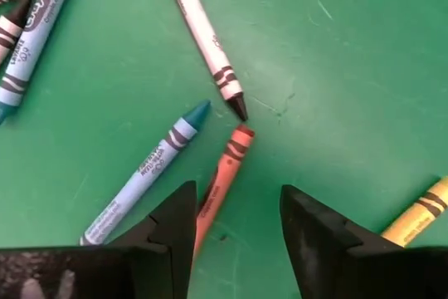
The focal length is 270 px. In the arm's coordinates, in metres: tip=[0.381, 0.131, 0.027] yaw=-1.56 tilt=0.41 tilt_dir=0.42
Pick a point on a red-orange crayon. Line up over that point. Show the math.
Red-orange crayon: at (227, 167)
Spot straight below the gripper: (242, 192)
Error right in the image: about -0.006 m
Error up in the image: about 0.011 m
Image right, in the arm's axes = (cos(yaw), sin(yaw)) = (cos(-1.56), sin(-1.56)) = (0.011, -1.000)
Image up, in the arm's axes = (-sin(yaw), cos(yaw)) = (1.000, 0.011)
Move = error right * image right + error up * image up = -0.006 * (0.011, -1.000) + 0.011 * (1.000, 0.011) = (0.011, 0.006) m
Target = tip + move = (0.381, 0.131) + (0.011, 0.006) = (0.392, 0.137) m
Distance to move = sqrt(0.011^2 + 0.006^2) = 0.013 m
Lined up to begin with (within 0.02 m)? 0.013 < 0.02, so yes
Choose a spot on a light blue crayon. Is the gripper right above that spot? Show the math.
Light blue crayon: at (149, 169)
Spot straight below the gripper: (242, 192)
Error right in the image: about -0.038 m
Error up in the image: about 0.010 m
Image right, in the arm's axes = (cos(yaw), sin(yaw)) = (cos(-1.56), sin(-1.56)) = (0.011, -1.000)
Image up, in the arm's axes = (-sin(yaw), cos(yaw)) = (1.000, 0.011)
Move = error right * image right + error up * image up = -0.038 * (0.011, -1.000) + 0.010 * (1.000, 0.011) = (0.010, 0.038) m
Target = tip + move = (0.381, 0.131) + (0.010, 0.038) = (0.391, 0.169) m
Distance to move = sqrt(0.010^2 + 0.038^2) = 0.039 m
Lined up (within 0.02 m)? 0.039 >= 0.02, so no
